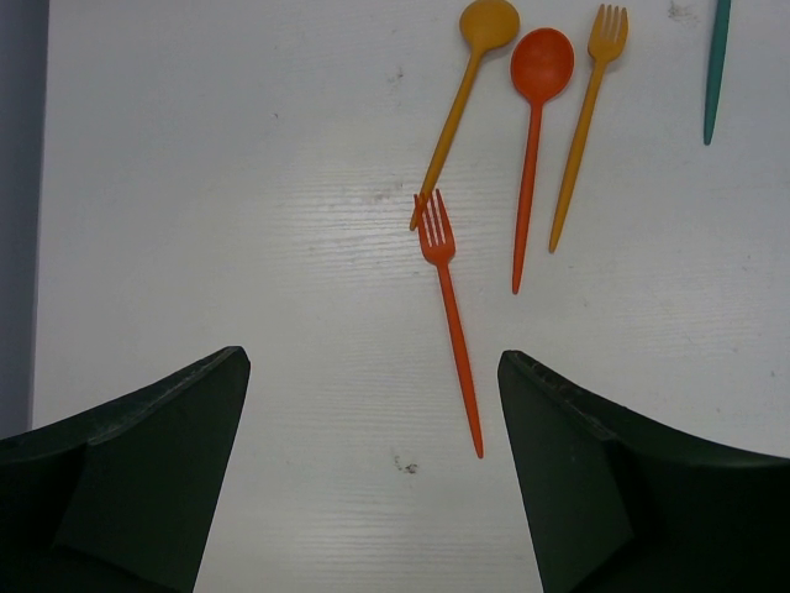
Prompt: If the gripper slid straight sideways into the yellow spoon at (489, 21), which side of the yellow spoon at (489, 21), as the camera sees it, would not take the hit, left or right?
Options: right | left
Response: right

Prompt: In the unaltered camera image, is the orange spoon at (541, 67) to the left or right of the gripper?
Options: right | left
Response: right

